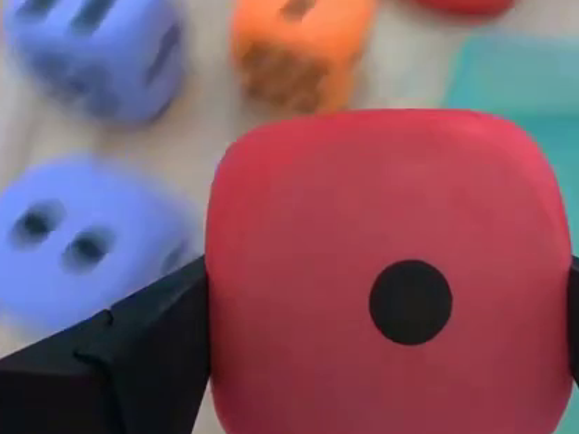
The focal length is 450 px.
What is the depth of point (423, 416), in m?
0.09
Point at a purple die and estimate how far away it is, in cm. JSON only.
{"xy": [93, 24], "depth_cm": 25.2}
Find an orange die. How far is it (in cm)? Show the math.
Position in the image: (304, 10)
Edge pixels: (237, 9), (363, 45)
Size in pixels = sqrt((363 - 237)^2 + (45 - 9)^2) = 131 px
Actual size: about 8.0 cm
Depth = focal length * actual size / size in pixels = 450 * 8.0 / 131 = 27.5 cm
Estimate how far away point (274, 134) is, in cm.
9.3
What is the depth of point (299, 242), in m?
0.09
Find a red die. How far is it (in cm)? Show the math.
Position in the image: (390, 252)
Edge pixels: (210, 276), (567, 276)
Size in pixels = 567 - 210 = 357 px
Actual size: about 7.3 cm
Depth = focal length * actual size / size in pixels = 450 * 7.3 / 357 = 9.2 cm
